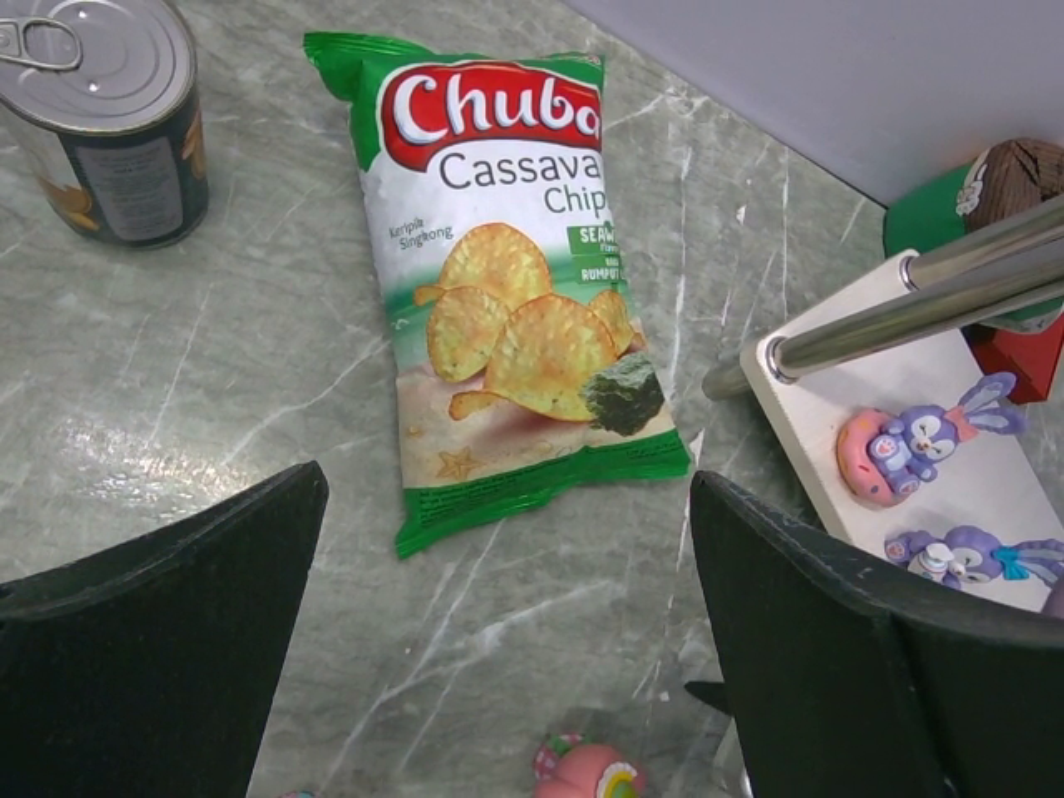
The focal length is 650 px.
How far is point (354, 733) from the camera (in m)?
0.327
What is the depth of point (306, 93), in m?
0.387
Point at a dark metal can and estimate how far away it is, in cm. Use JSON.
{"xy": [97, 73], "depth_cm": 24.2}
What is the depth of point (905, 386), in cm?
45.0
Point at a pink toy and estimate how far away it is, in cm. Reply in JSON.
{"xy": [574, 768], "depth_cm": 32.3}
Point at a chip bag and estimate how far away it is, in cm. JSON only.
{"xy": [529, 389], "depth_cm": 32.4}
